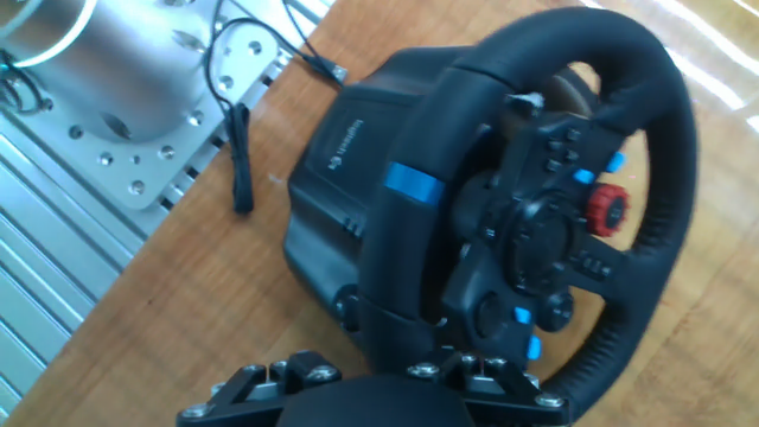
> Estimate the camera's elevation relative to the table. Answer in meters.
0.505 m
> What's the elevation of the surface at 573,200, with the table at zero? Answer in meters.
0.162 m
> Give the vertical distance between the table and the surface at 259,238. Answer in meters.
0.000 m
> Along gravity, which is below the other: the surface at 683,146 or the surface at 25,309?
the surface at 25,309
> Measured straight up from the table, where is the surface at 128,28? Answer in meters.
0.108 m
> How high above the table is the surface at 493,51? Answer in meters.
0.255 m
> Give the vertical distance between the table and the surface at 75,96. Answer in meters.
0.092 m
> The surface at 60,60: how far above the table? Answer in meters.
0.142 m
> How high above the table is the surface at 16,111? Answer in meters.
0.018 m
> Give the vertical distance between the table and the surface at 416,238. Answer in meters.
0.255 m
